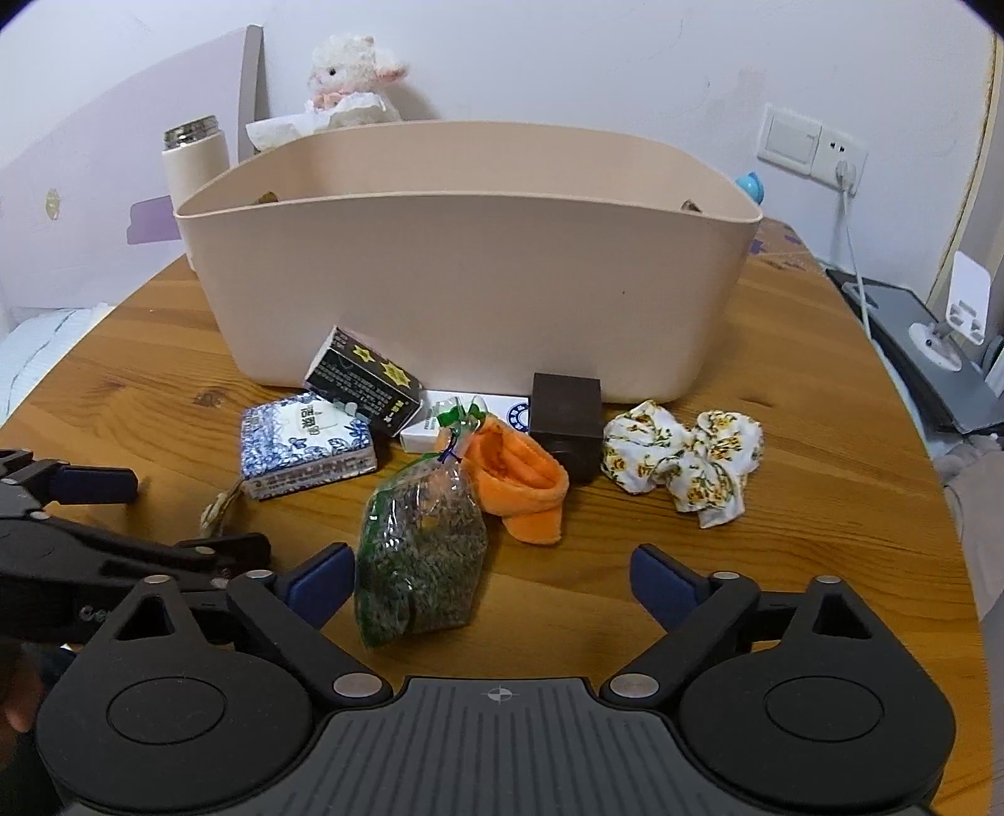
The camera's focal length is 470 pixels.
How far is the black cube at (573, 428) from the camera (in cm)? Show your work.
True span ≈ 3.2 cm
Edges: (529, 425), (602, 431)
Apparent span = √((602 - 529)² + (431 - 425)²) = 73 px
Depth = focal length × true span / apparent span = 470 × 3.2 / 73 = 20.6 cm
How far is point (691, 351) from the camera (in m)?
0.216
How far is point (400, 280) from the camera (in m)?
0.185
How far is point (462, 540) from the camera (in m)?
0.167
